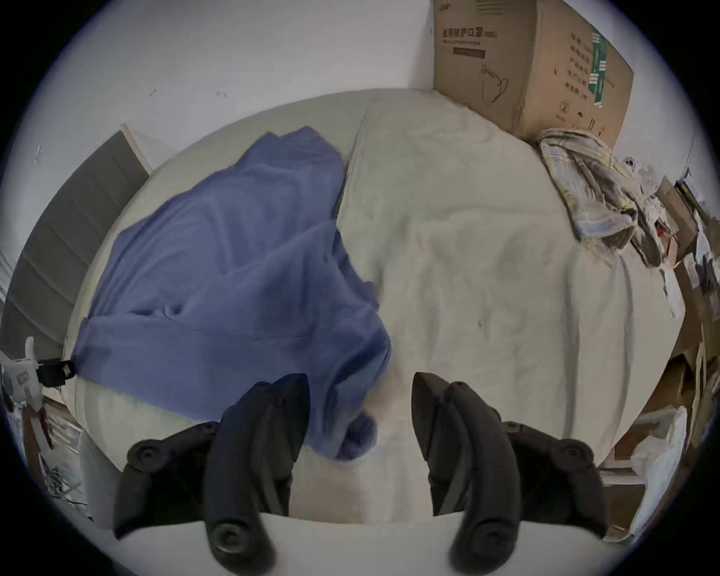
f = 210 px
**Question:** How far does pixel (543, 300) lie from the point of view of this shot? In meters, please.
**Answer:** 0.152 metres

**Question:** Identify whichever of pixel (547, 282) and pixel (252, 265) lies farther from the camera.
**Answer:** pixel (252, 265)

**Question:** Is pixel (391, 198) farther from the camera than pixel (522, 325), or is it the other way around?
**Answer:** pixel (391, 198)

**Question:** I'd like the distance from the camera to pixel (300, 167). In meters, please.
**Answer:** 0.274 metres

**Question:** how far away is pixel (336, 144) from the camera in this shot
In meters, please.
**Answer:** 0.317 metres

